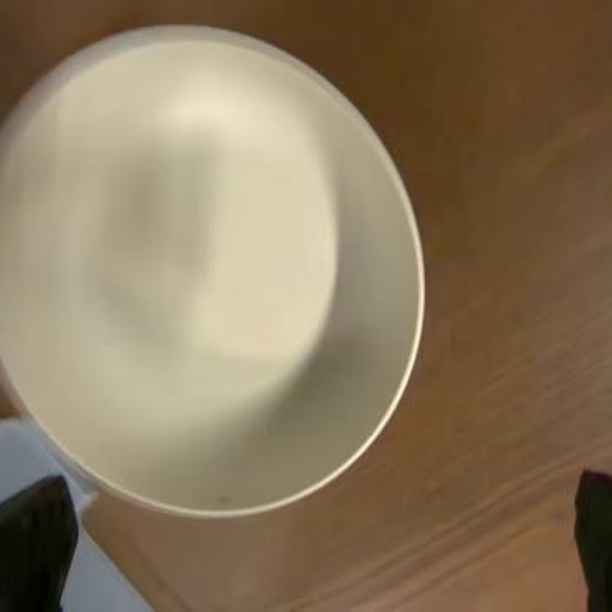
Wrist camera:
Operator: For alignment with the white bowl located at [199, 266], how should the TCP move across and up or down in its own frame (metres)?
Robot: left 0.060, down 0.030
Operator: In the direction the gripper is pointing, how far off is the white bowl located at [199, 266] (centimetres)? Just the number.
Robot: 19.7
